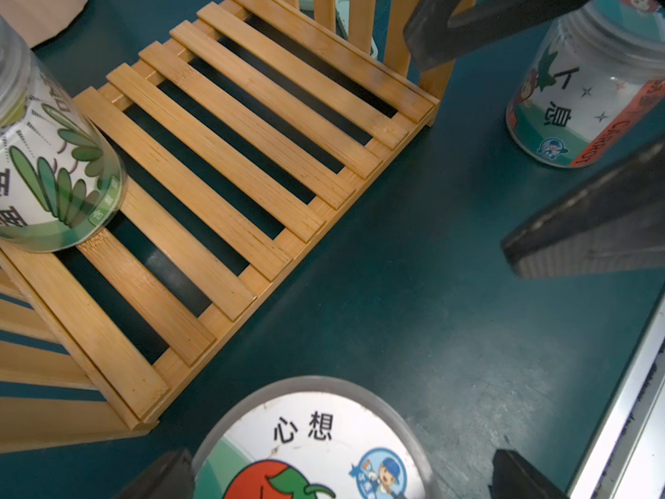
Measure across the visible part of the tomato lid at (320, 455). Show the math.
True size ≈ 7.0 cm
Opposite edges: (195, 455), (424, 455)
Size in the image = 424 − 195 = 229 px
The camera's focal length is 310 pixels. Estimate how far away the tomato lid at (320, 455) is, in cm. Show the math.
Distance = focal length × true size ÷ size in the image = 310 × 7.0 ÷ 229 = 9.5 cm
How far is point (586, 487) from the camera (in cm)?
17.1
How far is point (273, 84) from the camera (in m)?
0.240
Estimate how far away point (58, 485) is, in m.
0.167
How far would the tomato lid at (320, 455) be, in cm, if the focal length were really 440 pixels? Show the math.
Distance = focal length × true size ÷ size in the image = 440 × 7.0 ÷ 229 = 13.4 cm
